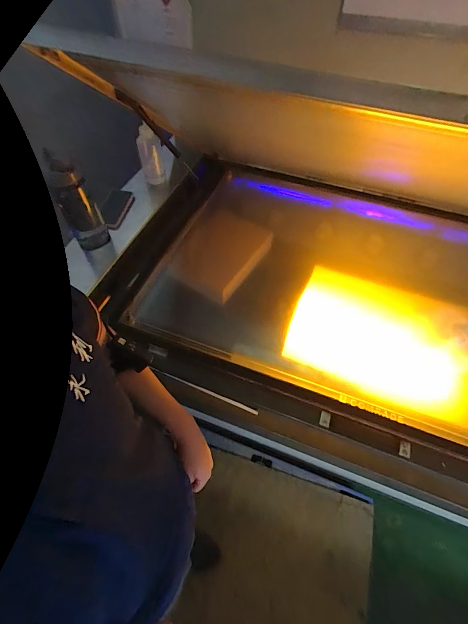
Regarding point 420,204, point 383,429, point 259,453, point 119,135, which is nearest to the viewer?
point 383,429

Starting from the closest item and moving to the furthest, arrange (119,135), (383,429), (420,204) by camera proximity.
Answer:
(383,429) < (119,135) < (420,204)

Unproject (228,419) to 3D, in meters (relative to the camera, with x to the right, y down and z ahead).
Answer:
(-0.016, 0.345, 1.011)

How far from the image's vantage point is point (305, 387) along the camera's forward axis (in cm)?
73.0

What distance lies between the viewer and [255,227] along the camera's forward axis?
1.284m

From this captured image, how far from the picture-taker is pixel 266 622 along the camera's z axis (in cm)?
123.0

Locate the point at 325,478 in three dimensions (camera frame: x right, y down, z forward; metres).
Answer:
(0.409, 0.743, 1.411)

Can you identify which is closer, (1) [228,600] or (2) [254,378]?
(2) [254,378]

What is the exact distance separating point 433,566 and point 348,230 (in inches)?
63.00

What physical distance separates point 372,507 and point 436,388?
706 mm

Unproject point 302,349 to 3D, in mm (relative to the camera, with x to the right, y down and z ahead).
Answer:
(261, 142, 1197)

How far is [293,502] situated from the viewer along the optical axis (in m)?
1.369

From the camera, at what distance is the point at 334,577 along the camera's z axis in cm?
130.1

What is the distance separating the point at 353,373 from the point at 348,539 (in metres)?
0.779

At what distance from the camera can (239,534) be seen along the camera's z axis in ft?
4.518

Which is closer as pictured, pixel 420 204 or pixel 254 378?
pixel 254 378

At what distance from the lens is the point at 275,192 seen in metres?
1.232

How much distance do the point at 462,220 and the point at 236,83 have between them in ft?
3.426

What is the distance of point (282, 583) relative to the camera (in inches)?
51.07

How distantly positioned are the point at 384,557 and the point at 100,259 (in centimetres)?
189.0

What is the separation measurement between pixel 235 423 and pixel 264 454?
1.813 ft

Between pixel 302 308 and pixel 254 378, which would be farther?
pixel 302 308

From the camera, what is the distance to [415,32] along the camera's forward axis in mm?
647
